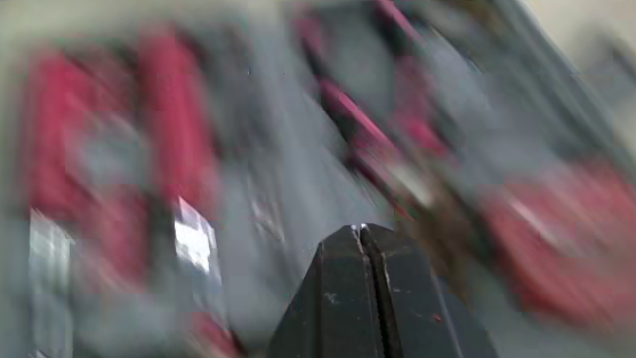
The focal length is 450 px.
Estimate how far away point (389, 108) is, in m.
0.193
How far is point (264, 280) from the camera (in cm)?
15.6
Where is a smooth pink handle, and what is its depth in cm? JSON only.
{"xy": [179, 127], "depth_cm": 18.4}
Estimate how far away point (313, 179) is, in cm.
17.2
